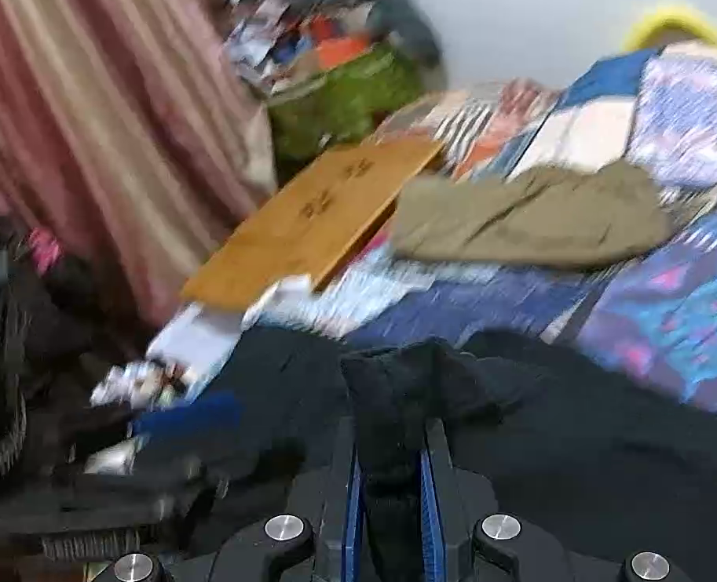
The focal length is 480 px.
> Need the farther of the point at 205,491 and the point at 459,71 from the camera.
The point at 459,71
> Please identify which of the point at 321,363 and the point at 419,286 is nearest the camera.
The point at 321,363
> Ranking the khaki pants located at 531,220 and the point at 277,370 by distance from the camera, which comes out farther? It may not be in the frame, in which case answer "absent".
The khaki pants located at 531,220
